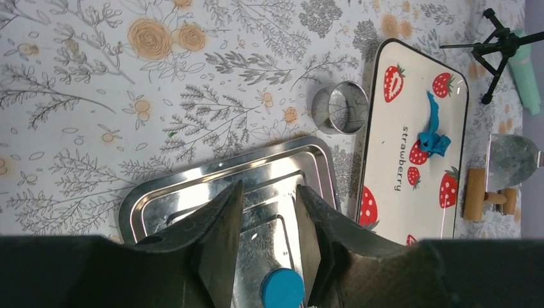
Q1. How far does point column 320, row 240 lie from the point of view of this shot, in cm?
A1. Looks like 7.7 centimeters.

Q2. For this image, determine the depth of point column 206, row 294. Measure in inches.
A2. 2.8 inches from the camera.

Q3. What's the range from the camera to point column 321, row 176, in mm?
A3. Roughly 374 millimeters.

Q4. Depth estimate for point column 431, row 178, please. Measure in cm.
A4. It's 50.1 centimeters away.

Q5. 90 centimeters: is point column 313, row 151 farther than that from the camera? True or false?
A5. False.

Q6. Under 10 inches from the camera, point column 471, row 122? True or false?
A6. False.

